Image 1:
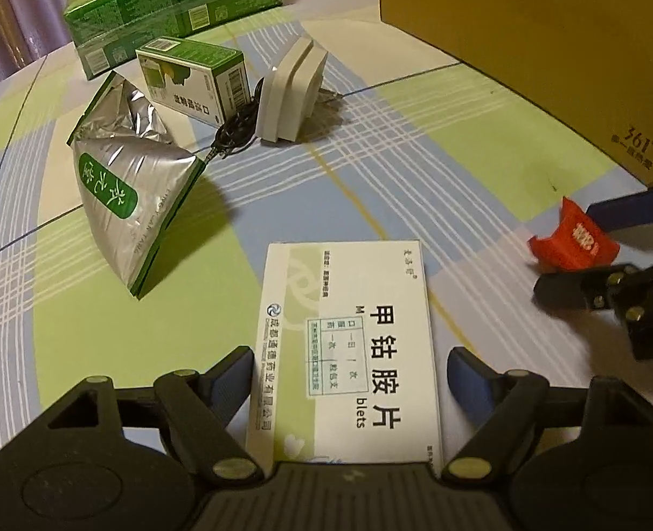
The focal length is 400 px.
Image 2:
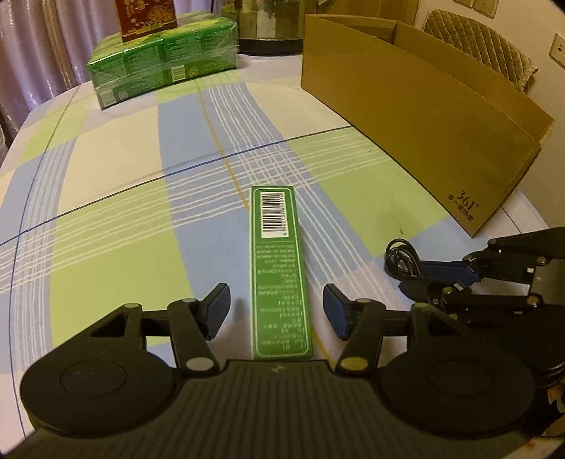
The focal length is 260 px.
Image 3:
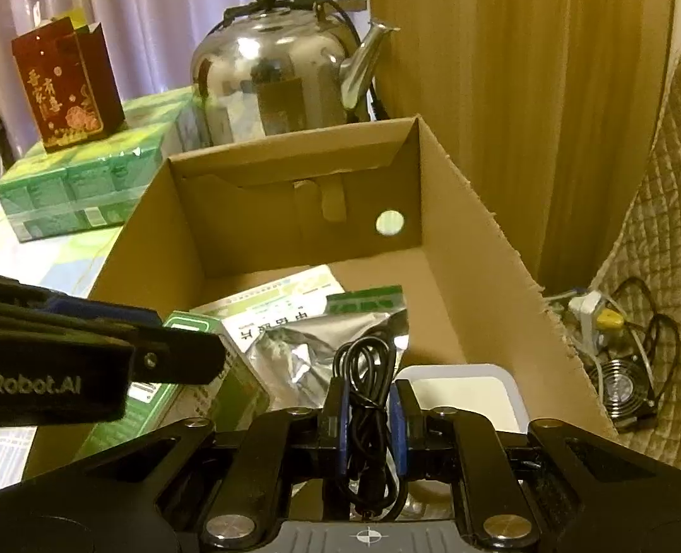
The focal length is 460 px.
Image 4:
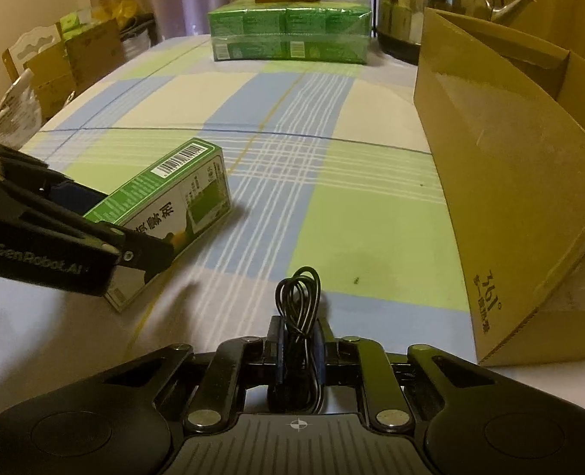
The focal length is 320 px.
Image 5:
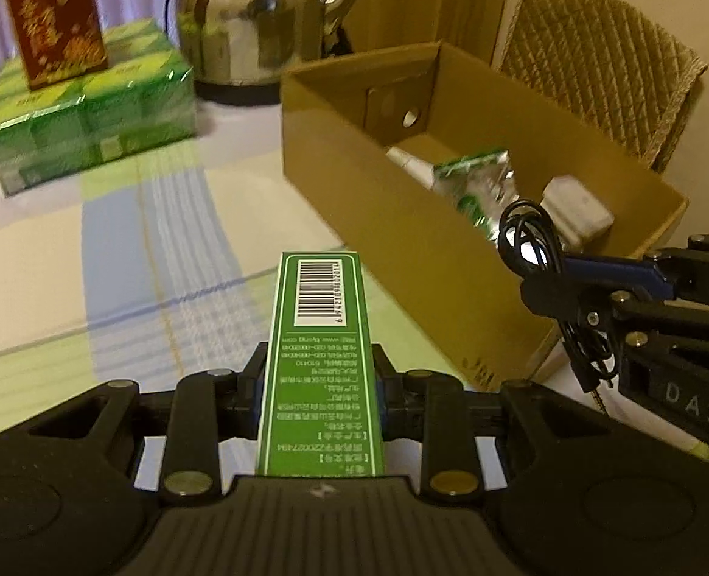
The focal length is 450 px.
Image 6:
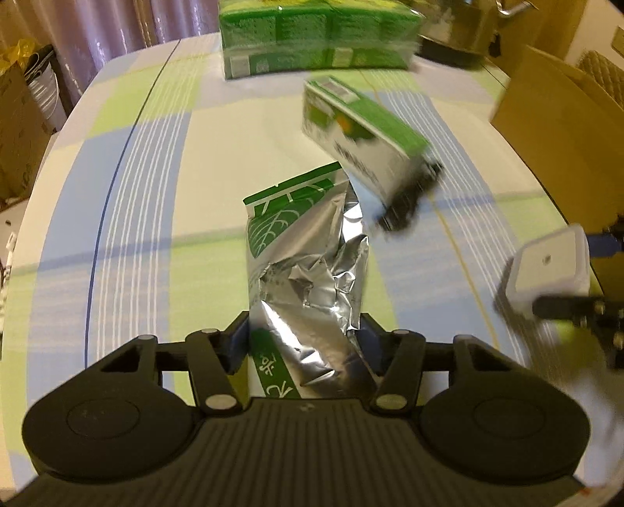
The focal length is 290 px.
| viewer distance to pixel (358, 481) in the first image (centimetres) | 6 |
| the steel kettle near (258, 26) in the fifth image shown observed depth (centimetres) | 52 |
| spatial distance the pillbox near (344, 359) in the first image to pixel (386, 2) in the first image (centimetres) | 39 |
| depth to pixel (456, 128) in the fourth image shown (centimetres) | 21 |
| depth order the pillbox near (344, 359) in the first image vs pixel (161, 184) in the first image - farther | pixel (161, 184) in the first image |
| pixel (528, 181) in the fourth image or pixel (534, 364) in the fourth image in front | pixel (528, 181) in the fourth image |
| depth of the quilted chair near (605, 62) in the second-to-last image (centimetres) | 67 |
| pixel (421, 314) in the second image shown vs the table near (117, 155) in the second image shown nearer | pixel (421, 314) in the second image shown |
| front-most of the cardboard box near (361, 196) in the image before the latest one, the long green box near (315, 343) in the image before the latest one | long green box |
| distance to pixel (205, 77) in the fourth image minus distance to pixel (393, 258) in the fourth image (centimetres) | 24 |
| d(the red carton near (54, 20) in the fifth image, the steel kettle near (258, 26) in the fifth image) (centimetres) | 27 |
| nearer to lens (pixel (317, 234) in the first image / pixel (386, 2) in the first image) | pixel (317, 234) in the first image |
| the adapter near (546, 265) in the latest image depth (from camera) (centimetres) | 14 |
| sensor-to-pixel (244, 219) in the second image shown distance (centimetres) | 23 |
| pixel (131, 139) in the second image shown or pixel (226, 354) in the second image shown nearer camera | pixel (226, 354) in the second image shown |
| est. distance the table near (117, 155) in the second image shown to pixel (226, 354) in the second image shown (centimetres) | 27 |
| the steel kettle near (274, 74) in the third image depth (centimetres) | 51 |
